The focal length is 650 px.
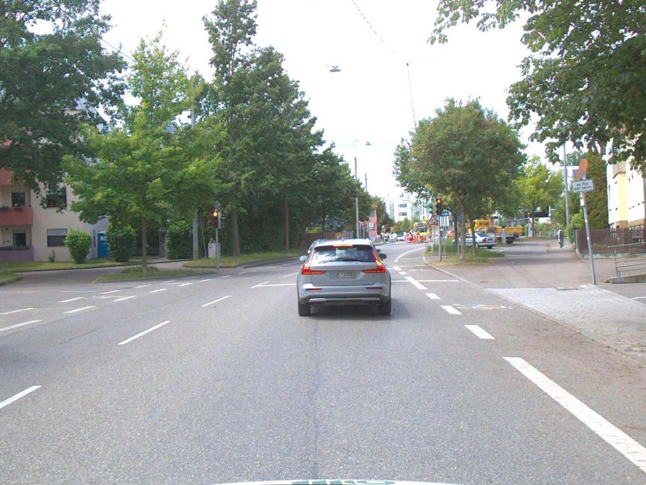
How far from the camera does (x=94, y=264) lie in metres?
44.8

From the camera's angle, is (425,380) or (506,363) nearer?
(425,380)

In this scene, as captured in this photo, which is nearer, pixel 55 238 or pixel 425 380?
pixel 425 380

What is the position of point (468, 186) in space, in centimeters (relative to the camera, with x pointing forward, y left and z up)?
(3141, -696, 256)

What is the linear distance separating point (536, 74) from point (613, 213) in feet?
114

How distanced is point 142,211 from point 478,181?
15.8 meters

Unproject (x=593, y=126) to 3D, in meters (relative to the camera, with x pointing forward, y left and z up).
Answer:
(11.21, -4.62, 1.89)

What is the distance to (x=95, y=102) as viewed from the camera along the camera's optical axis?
33805mm

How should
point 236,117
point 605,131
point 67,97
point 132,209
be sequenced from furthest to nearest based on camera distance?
1. point 236,117
2. point 67,97
3. point 132,209
4. point 605,131

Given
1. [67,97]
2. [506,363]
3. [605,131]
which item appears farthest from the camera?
[67,97]

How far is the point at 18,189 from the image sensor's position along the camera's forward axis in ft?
156

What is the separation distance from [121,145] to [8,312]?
560 inches

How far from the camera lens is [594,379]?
739 cm

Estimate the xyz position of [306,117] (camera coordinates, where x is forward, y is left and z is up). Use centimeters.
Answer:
(5661, 144, 1036)

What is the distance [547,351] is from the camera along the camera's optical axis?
9.19 meters

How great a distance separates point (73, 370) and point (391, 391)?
4.11 metres

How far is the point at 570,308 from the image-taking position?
14087mm

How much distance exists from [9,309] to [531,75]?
14.6 metres

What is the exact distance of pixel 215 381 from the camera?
23.8 ft

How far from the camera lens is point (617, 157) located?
40.8 ft

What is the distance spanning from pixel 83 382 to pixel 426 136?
83.1 feet

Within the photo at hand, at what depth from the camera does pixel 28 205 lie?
156 ft

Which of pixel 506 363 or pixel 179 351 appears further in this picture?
pixel 179 351
